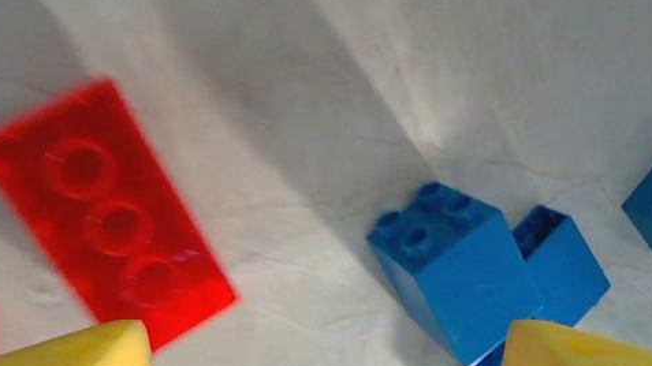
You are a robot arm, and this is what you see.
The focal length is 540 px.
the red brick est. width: 31 millimeters.
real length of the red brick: 63 millimeters.
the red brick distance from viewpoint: 122 millimeters.
